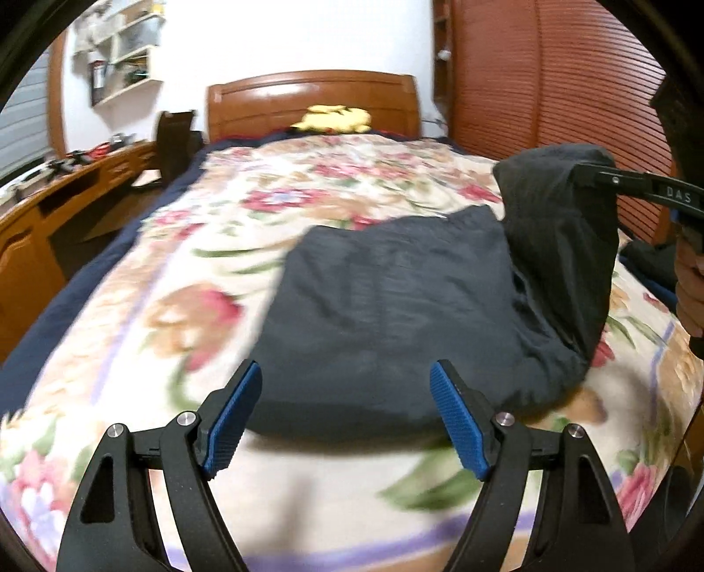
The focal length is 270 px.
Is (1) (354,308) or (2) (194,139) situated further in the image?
(2) (194,139)

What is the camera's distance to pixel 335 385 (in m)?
0.18

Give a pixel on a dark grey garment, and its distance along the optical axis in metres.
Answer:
(387, 308), 0.256 metres

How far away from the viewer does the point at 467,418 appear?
7.2cm

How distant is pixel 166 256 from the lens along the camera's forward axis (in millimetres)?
405

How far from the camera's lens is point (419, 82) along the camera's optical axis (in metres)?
1.44

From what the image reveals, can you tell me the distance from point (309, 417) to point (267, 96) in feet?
5.91

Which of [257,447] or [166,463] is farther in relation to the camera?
[257,447]

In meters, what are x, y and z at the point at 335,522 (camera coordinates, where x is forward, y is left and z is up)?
(0.130, 0.007, -0.145)

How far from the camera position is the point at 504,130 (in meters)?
0.96

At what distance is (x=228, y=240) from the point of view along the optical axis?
1.436 ft

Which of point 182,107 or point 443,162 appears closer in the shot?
point 443,162

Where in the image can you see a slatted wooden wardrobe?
[550,88]

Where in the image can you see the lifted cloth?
[559, 229]

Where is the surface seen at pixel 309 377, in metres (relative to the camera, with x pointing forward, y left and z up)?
(0.184, 0.026, -0.057)

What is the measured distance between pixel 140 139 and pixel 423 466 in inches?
85.73

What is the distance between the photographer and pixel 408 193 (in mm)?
627

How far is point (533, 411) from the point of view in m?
0.16

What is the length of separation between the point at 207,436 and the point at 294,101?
1816 millimetres

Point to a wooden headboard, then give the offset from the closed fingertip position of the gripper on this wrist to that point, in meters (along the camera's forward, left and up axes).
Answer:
[313, 101], offset (1.243, 0.207, 1.252)

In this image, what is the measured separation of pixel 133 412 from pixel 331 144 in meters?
1.41

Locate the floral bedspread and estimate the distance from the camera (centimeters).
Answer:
[176, 308], 29.7 centimeters

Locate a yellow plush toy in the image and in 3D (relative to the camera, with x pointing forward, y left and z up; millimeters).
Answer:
(335, 118), at (1323, 64, 1027)
